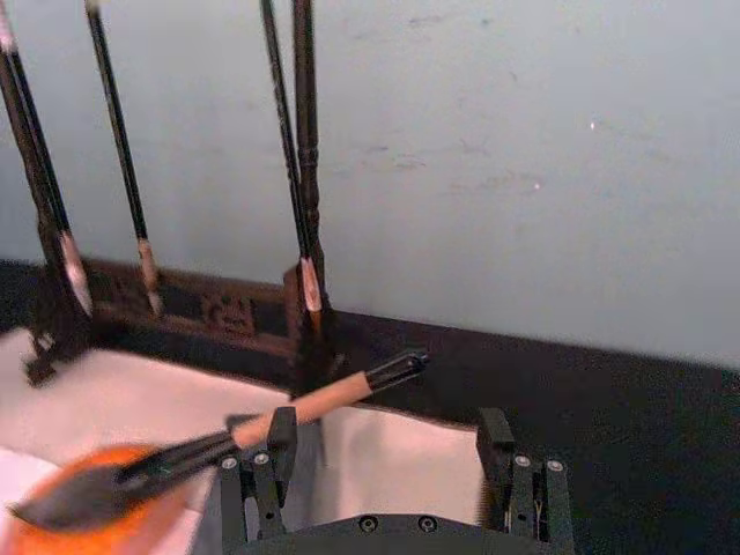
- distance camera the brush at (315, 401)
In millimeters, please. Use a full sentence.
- By my estimate, the brush at (315, 401) is 247 mm from the camera.
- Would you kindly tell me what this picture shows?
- It shows a black gripper near a dark stand of hanging brushes, with a blurry black and tan tool and an orange object in the foreground.
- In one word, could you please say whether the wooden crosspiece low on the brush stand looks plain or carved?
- Carved
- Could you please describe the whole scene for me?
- Several brushes with dark handles hang from a dark, carved stand in front of a pale blue-grey wall. In the foreground, a black tool with a tan band lies at an angle above a blurry orange object, next to the black jaws of a gripper. Pale sheets cover part of the black surface below.
